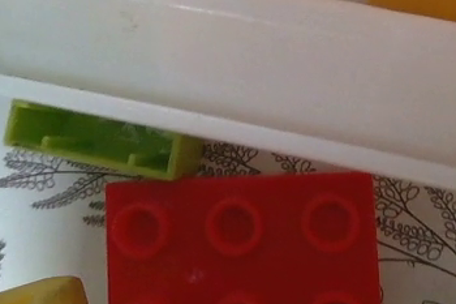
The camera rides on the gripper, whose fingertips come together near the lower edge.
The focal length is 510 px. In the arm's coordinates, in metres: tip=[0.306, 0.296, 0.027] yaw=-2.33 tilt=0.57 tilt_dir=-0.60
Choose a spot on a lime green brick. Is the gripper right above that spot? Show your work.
Lime green brick: pixel (97, 141)
Where the gripper would land: (276, 298)
Offset right in the picture ≈ -0.030 m
Offset up in the picture ≈ 0.028 m
Picture right, in the arm's axes = (cos(yaw), sin(yaw)) = (cos(-2.33), sin(-2.33)) = (-0.688, -0.725)
Picture up, in the arm's axes = (-sin(yaw), cos(yaw)) = (0.725, -0.688)
Move = offset right × picture right + offset up × picture up = -0.030 × (-0.688, -0.725) + 0.028 × (0.725, -0.688) = (0.041, 0.002) m
Goal = tip + move = (0.306, 0.296) + (0.041, 0.002) = (0.347, 0.298) m
Distance to move = √(0.041² + 0.002²) = 0.041 m
Lined up (within 0.02 m)? 0.041 ≥ 0.02, so no
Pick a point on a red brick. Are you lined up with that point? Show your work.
Red brick: pixel (242, 268)
Where the gripper would land: (276, 298)
Offset right in the picture ≈ -0.005 m
Offset up in the picture ≈ 0.006 m
Picture right, in the arm's axes = (cos(yaw), sin(yaw)) = (cos(-2.33), sin(-2.33)) = (-0.688, -0.725)
Picture up, in the arm's axes = (-sin(yaw), cos(yaw)) = (0.725, -0.688)
Move = offset right × picture right + offset up × picture up = -0.005 × (-0.688, -0.725) + 0.006 × (0.725, -0.688) = (0.008, -0.001) m
Goal = tip + move = (0.306, 0.296) + (0.008, -0.001) = (0.314, 0.295) m
Distance to move = √(0.008² + (-0.001)²) = 0.008 m
Lined up (within 0.02 m)? 0.008 < 0.02, so yes
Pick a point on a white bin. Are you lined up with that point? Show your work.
White bin: pixel (279, 85)
Where the gripper would land: (276, 298)
Offset right in the picture ≈ 0.004 m
Offset up in the picture ≈ 0.035 m
Picture right, in the arm's axes = (cos(yaw), sin(yaw)) = (cos(-2.33), sin(-2.33)) = (-0.688, -0.725)
Picture up, in the arm's axes = (-sin(yaw), cos(yaw)) = (0.725, -0.688)
Move = offset right × picture right + offset up × picture up = 0.004 × (-0.688, -0.725) + 0.035 × (0.725, -0.688) = (0.023, -0.027) m
Goal = tip + move = (0.306, 0.296) + (0.023, -0.027) = (0.329, 0.269) m
Distance to move = √(0.023² + (-0.027)²) = 0.035 m
Lined up (within 0.02 m)? 0.035 ≥ 0.02, so no
